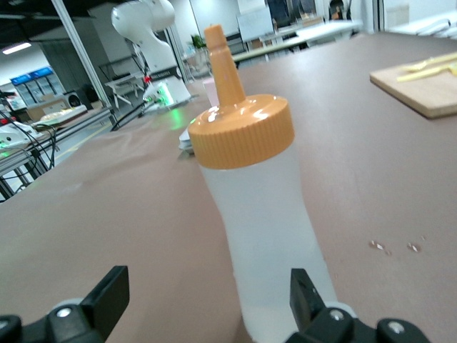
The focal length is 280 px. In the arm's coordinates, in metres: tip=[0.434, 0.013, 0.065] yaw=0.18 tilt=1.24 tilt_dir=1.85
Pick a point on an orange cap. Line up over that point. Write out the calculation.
Orange cap: pixel (243, 132)
Spot straight below the gripper: below the image
Gap right in the image ≈ 0.041 m
Gap up in the image ≈ -0.009 m (measured in the arm's xy plane; from this camera angle, the point appears above the landing spot)
Image right, in the arm's axes = (cos(yaw), sin(yaw)) = (cos(0.18), sin(0.18)) = (0.984, 0.179)
Image up, in the arm's axes = (-sin(yaw), cos(yaw)) = (-0.179, 0.984)
Move = gap right · image right + gap up · image up = 0.041 · (0.984, 0.179) + (-0.009) · (-0.179, 0.984) = (0.042, -0.002) m
Target = tip + move = (0.434, 0.013) + (0.042, -0.002) = (0.476, 0.011) m
Length of the move = √(0.042² + (-0.002)²) = 0.042 m
Lined up already (within 0.02 m)? 0.042 ≥ 0.02, so no
